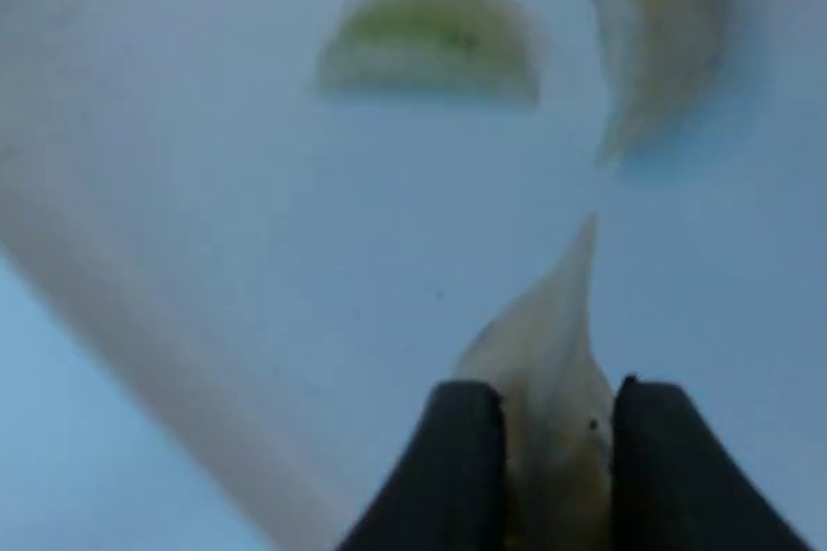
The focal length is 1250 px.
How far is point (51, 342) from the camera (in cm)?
29.8
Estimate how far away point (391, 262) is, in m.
0.278
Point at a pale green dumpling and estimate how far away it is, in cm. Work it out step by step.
Location: (430, 38)
Edges: (339, 28), (525, 36)
Size in pixels = √((525 − 339)² + (36 − 28)²) = 186 px
Actual size ≈ 4.2 cm
Depth = focal length × actual size ÷ size in pixels = 1250 × 4.2 ÷ 186 = 28.2 cm
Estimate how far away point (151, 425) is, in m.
0.291
